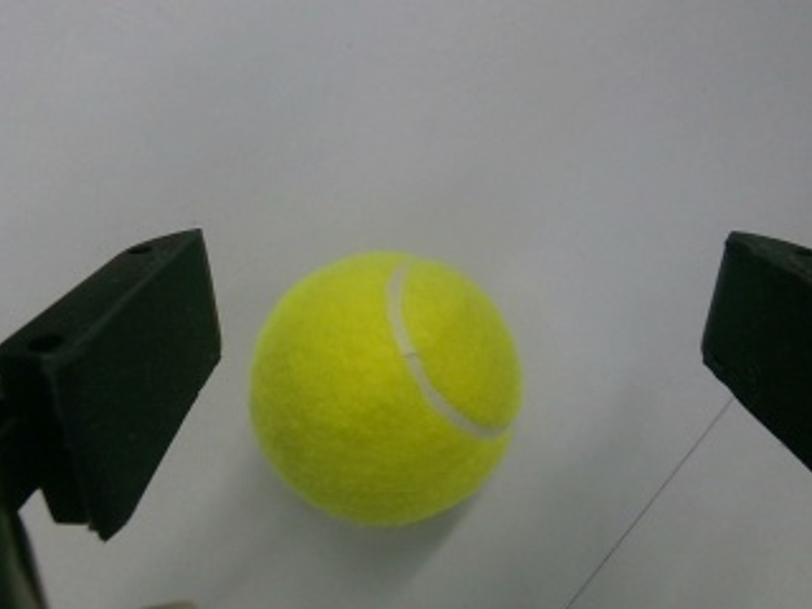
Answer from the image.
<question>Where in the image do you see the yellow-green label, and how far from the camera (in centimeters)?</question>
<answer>I don't see a yellow-green label.</answer>
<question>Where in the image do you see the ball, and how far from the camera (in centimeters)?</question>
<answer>(386, 386), 11 cm</answer>
